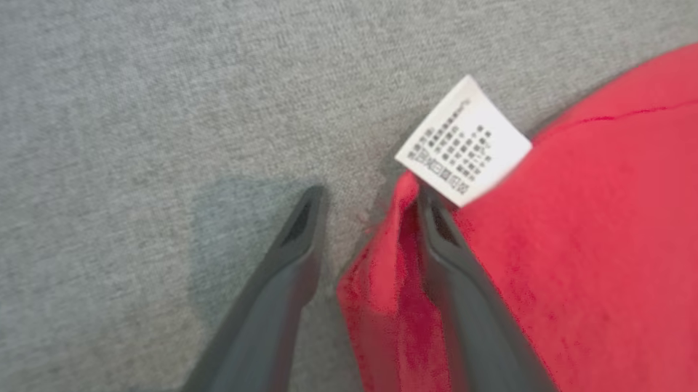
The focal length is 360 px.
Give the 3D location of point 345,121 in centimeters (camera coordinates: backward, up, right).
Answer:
(-10.2, 2.2, -0.1)

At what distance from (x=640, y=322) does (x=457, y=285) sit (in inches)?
3.31

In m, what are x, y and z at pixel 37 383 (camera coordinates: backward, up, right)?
(-0.089, -0.047, -0.078)

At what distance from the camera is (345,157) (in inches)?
4.01

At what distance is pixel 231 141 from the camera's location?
97 mm

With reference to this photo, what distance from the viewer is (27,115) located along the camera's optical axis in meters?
0.091

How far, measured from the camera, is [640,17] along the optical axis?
12.1cm

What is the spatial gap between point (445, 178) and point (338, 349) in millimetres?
55

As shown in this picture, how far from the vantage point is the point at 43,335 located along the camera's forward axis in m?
0.089

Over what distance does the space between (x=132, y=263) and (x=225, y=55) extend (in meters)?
0.061

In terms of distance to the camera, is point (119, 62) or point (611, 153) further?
point (611, 153)

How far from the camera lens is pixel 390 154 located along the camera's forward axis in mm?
104

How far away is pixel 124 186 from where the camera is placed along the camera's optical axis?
0.305 ft

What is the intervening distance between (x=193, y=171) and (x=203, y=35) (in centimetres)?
3.9

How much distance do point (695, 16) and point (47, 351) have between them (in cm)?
24.3

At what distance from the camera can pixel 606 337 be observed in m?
0.108

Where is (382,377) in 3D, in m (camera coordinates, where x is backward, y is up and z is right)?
(-0.098, -0.050, 0.009)

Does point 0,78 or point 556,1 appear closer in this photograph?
point 0,78

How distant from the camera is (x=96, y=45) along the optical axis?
0.094 metres

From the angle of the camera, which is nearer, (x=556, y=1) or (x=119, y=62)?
(x=119, y=62)
